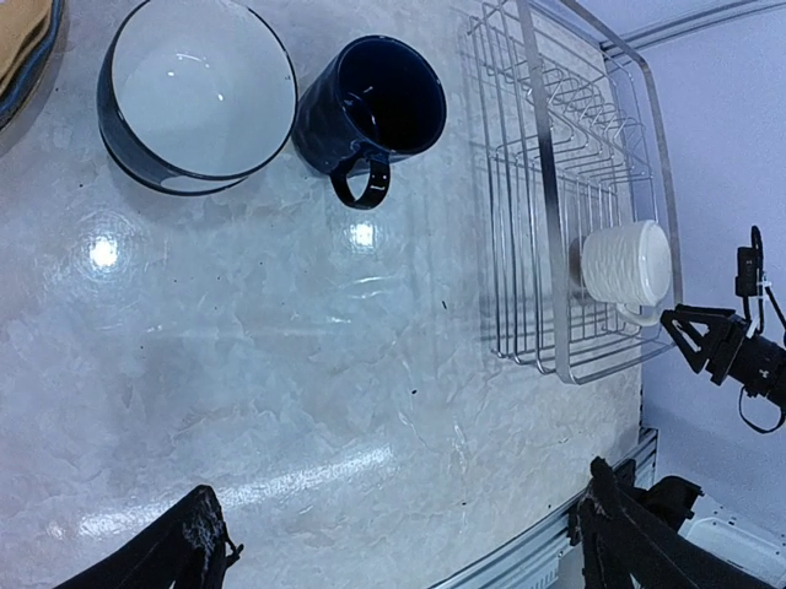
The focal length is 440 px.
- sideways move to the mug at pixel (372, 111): 2 cm left
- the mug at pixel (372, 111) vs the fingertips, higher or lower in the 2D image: higher
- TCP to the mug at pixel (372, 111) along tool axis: 31 cm
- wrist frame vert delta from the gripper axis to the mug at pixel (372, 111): 8 cm up
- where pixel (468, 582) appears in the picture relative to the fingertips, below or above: below
